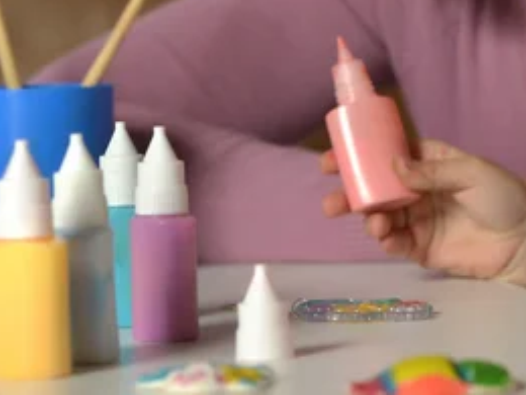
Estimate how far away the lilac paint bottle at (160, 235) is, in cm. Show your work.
Edges: (162, 126), (162, 345)
Actual size ≈ 10.5 cm
Size in the image = 345 - 126 = 219 px
Focal length ≈ 3210 px
Distance = focal length · actual size / size in the image = 3210 · 10.5 / 219 = 153.9 cm
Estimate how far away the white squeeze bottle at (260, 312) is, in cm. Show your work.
Edges: (265, 265), (258, 364)
Actual size ≈ 4.5 cm
Size in the image = √((265 - 258)² + (364 - 265)²) = 99 px
Distance = focal length · actual size / size in the image = 3210 · 4.5 / 99 = 145.9 cm
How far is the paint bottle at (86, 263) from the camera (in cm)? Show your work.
Edges: (71, 134), (104, 364)
Actual size ≈ 10.5 cm
Size in the image = √((104 - 71)² + (364 - 134)²) = 232 px
Distance = focal length · actual size / size in the image = 3210 · 10.5 / 232 = 145.3 cm
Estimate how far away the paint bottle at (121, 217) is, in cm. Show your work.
Edges: (129, 134), (118, 327)
Actual size ≈ 9.8 cm
Size in the image = √((129 - 118)² + (327 - 134)²) = 193 px
Distance = focal length · actual size / size in the image = 3210 · 9.8 / 193 = 163.0 cm
